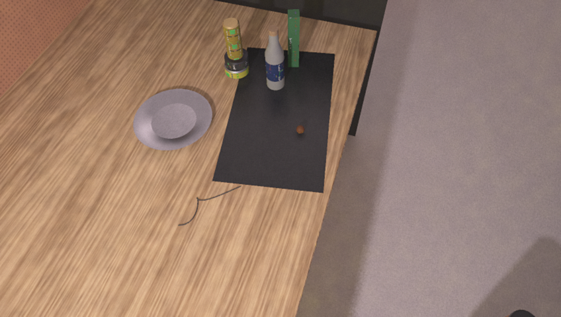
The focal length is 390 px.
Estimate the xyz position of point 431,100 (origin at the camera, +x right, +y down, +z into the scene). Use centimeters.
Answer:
(88.7, -34.4, 227.9)

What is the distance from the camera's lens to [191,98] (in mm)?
1293

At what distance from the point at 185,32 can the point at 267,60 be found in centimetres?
45.8

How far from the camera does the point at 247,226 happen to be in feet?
3.452

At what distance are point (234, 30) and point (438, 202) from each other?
52.08 inches

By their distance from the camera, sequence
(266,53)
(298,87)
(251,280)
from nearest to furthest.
(251,280) → (266,53) → (298,87)

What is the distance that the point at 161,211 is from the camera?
1083 mm

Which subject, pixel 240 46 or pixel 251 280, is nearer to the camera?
pixel 251 280

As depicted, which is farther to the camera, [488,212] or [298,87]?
[488,212]

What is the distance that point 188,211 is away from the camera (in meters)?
1.082

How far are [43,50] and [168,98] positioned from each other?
57.0 cm

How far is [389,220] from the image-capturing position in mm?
1872

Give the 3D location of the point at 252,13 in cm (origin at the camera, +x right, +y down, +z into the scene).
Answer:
(-11.2, -57.8, 154.5)

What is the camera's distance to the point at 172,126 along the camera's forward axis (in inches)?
48.80

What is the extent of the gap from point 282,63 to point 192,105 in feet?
1.074

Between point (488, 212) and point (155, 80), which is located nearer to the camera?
point (155, 80)

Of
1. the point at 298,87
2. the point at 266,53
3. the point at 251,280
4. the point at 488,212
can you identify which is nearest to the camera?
the point at 251,280

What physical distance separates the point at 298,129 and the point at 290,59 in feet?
0.963

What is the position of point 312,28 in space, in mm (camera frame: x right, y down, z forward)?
(123, -498, 1488)

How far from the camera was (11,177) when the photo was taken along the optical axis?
1152 mm

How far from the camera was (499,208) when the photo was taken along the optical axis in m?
1.896

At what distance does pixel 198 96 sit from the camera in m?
1.291

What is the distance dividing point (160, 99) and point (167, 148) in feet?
0.693
